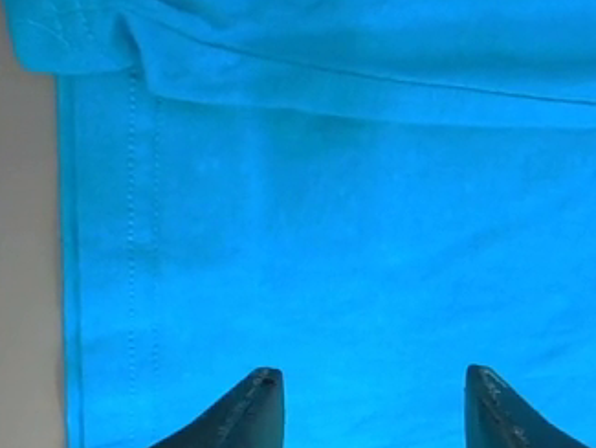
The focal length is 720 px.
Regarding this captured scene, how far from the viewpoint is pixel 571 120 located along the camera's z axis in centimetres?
21.6

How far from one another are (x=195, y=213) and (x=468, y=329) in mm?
99

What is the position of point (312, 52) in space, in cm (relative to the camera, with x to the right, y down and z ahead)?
(0.4, -4.5, 19.3)

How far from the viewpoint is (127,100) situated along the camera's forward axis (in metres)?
0.189

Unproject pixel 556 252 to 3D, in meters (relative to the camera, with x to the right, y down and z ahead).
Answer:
(0.087, 0.009, 0.234)

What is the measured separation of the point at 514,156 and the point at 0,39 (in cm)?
14.3

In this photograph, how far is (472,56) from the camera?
0.203m

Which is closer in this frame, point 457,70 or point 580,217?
point 457,70

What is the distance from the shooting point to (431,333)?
23.2cm

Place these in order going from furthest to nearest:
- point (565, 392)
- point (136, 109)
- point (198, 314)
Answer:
point (565, 392), point (198, 314), point (136, 109)

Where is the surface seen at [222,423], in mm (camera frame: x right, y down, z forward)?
(-12, 31, 110)

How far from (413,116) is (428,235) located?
0.126 feet

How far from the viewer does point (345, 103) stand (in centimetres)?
19.9

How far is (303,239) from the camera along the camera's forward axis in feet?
0.695

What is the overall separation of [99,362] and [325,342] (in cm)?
6.7

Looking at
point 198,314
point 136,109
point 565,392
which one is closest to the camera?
point 136,109

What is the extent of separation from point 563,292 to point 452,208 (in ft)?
0.184

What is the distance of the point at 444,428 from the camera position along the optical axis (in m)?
0.246

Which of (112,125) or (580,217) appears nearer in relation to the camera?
(112,125)

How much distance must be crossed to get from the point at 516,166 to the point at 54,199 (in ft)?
0.439

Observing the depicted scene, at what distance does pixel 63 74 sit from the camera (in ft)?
0.595

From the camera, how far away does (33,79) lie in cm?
18.3

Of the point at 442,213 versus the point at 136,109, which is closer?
the point at 136,109
